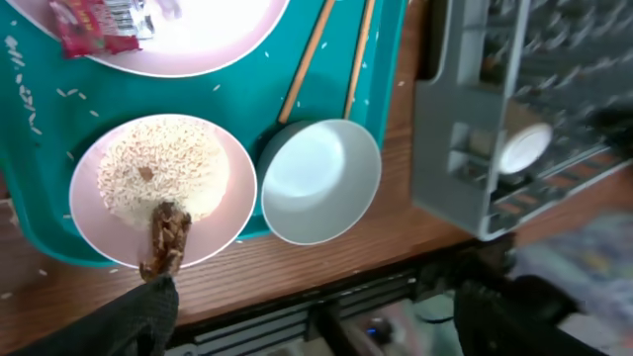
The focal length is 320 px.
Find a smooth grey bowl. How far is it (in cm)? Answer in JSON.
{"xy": [321, 183], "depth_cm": 33.7}
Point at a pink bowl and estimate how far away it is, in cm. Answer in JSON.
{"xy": [99, 237], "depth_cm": 22.1}
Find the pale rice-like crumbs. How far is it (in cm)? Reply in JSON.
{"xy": [158, 173], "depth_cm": 24.3}
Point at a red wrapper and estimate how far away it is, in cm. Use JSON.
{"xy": [94, 24], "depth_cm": 18.0}
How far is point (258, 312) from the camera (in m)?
0.361
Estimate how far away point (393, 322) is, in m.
1.529
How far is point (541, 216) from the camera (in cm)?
62.5
